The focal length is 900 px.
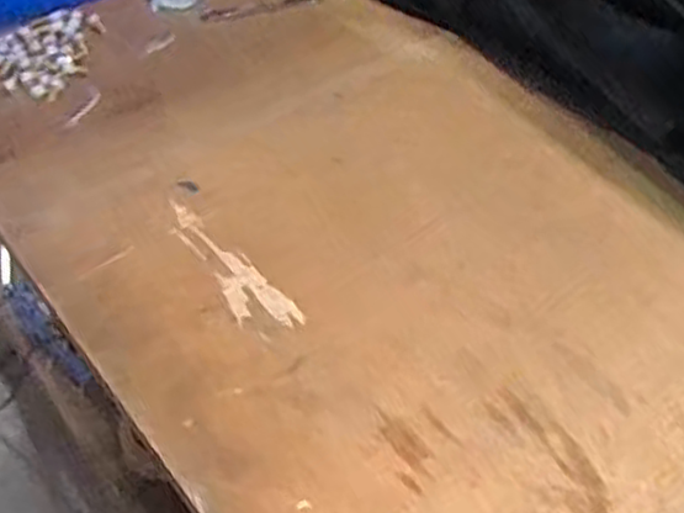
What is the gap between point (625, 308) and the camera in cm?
73.7

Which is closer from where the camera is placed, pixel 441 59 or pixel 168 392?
pixel 168 392

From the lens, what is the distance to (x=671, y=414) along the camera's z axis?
67.5 cm

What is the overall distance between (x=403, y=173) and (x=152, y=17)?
310mm

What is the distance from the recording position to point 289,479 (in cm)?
62.2

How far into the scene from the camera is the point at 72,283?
2.404ft

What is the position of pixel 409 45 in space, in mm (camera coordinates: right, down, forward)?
(71, -223, 940)

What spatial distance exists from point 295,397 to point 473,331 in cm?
15.2

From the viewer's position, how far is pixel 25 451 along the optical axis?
4.726 feet

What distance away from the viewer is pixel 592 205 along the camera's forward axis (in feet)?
2.70

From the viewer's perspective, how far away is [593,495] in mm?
634

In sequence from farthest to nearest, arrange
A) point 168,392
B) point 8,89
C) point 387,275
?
point 8,89
point 387,275
point 168,392

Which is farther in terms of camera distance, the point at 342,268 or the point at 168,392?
the point at 342,268

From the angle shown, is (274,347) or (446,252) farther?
(446,252)

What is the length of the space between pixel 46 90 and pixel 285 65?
23.7 centimetres

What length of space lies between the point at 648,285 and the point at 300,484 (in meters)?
0.35

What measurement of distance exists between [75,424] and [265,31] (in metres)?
0.74

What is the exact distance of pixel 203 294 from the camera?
2.357ft

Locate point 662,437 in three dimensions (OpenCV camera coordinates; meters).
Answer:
(0.235, 0.133, 0.662)

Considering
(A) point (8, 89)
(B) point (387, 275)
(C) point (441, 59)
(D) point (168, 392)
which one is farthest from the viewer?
(C) point (441, 59)

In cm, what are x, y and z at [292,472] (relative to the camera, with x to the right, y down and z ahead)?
(-3.4, 15.0, 62.6)

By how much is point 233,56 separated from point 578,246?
40.1 cm

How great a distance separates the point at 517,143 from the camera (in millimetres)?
867
